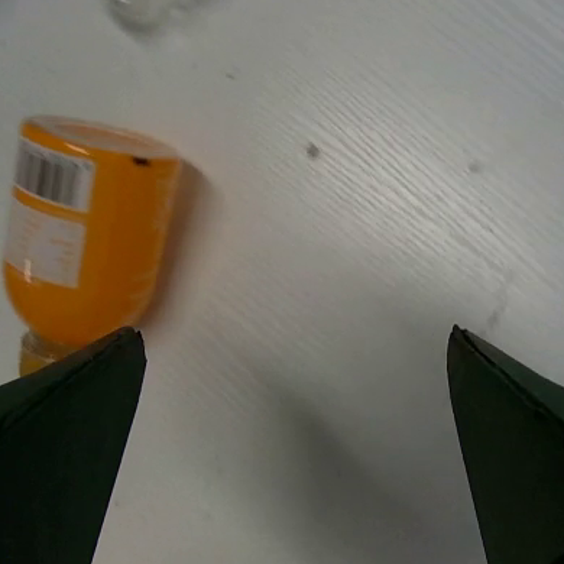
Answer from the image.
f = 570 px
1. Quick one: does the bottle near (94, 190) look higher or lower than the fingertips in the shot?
higher
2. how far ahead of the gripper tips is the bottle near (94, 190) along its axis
7.5 cm
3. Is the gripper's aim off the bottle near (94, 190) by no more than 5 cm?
no
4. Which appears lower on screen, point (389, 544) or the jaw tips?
point (389, 544)
